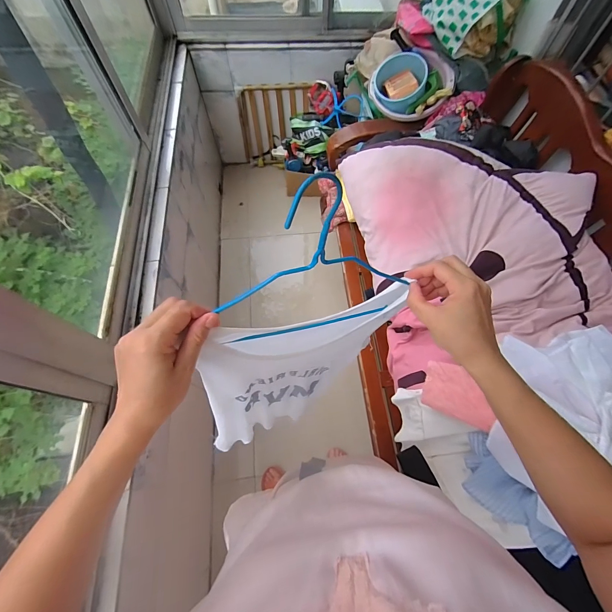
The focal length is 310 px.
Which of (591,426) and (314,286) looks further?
(314,286)

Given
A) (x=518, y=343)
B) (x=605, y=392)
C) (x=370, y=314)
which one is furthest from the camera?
(x=518, y=343)

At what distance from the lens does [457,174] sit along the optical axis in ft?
2.89

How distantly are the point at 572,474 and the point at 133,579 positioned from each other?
33.51 inches

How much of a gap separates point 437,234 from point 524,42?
3.011 ft

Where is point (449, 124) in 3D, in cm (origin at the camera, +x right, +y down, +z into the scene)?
(56.4, -70.5, 117.6)

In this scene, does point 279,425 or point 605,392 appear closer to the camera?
point 605,392

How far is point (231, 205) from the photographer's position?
6.183 ft

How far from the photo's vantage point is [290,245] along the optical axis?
6.663 ft

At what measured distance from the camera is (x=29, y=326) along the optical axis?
1.837ft

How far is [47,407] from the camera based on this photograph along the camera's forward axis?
2.12m

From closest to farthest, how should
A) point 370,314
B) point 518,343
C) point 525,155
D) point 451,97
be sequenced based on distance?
point 370,314, point 518,343, point 525,155, point 451,97

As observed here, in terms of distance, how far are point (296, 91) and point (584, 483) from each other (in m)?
1.86

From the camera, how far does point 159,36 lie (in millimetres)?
1352

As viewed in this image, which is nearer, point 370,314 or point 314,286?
point 370,314

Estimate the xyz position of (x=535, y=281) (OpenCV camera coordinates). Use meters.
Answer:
(0.619, -0.065, 0.801)

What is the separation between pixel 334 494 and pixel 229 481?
1022 mm

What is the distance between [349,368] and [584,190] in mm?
987

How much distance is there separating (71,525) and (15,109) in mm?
2745

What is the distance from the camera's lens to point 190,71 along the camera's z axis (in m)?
1.42

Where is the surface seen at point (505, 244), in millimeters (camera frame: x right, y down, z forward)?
(544, -166, 814)

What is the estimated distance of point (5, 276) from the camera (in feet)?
5.97

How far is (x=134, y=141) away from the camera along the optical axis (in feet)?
3.33
